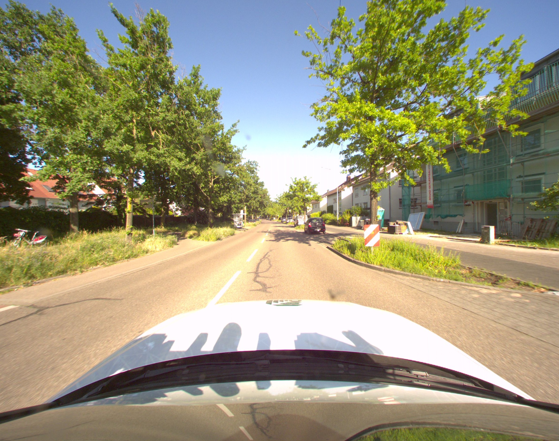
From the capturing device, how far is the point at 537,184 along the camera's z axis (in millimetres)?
11212

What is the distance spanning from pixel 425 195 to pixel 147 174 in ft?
89.4

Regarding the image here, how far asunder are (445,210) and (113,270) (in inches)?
903

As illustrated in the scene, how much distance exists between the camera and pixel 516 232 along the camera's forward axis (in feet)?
43.5

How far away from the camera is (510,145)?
13251 millimetres

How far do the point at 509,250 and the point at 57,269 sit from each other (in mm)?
14907

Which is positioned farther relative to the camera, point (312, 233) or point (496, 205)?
point (312, 233)

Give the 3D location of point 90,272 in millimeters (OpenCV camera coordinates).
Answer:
(-6074, 1627, 7074)

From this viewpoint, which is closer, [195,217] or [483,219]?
[483,219]

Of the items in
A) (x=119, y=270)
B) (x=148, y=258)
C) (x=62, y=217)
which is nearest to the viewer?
(x=119, y=270)

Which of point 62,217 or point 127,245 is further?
point 62,217

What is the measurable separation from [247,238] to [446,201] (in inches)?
628

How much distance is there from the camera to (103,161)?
30.4 feet

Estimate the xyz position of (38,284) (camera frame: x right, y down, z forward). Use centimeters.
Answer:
(-646, 168, 593)

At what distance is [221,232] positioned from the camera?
19089mm

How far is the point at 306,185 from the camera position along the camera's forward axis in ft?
97.4

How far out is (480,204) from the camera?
1549 cm

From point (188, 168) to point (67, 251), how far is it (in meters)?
6.09

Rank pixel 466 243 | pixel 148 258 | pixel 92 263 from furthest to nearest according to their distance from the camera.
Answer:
1. pixel 466 243
2. pixel 148 258
3. pixel 92 263

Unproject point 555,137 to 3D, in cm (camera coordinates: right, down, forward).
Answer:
(1429, -424, 1119)

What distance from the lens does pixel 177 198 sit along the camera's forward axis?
2949cm

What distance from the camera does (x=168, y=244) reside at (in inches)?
498

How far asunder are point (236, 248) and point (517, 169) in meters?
17.2
